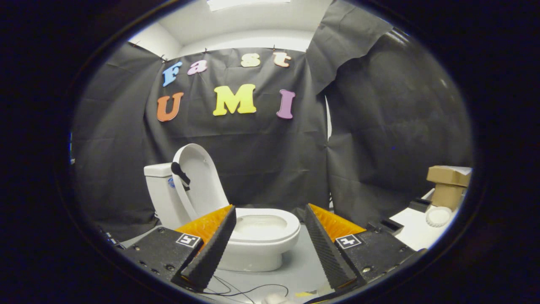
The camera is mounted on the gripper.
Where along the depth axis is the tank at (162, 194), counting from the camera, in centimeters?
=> Depth: 35.4 cm.
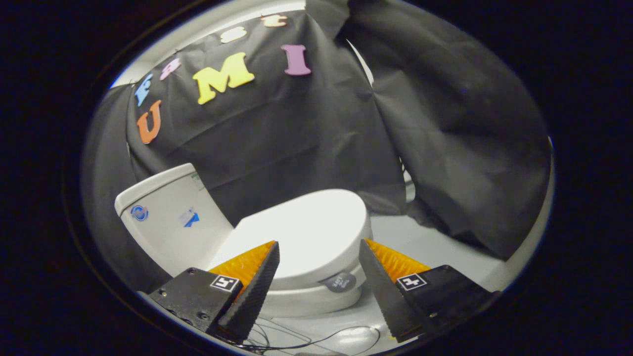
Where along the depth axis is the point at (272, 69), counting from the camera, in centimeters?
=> Depth: 71.5 cm.
